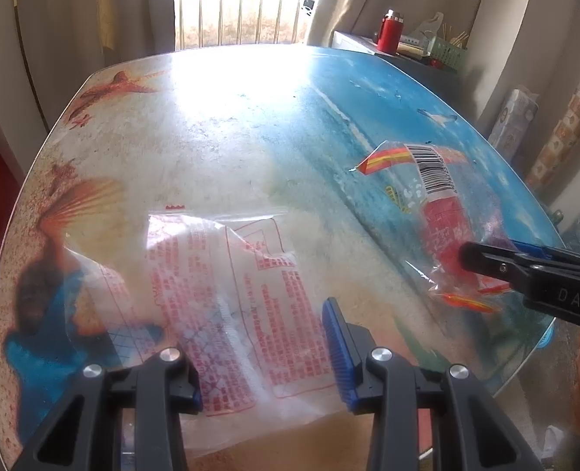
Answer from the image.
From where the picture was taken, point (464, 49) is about 81.9 centimetres away.
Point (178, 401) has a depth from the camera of 6.3 centimetres.
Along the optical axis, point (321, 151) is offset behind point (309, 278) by 7.0 centimetres.
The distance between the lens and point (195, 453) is 8.4 centimetres.
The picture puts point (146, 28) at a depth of 62.6 centimetres.
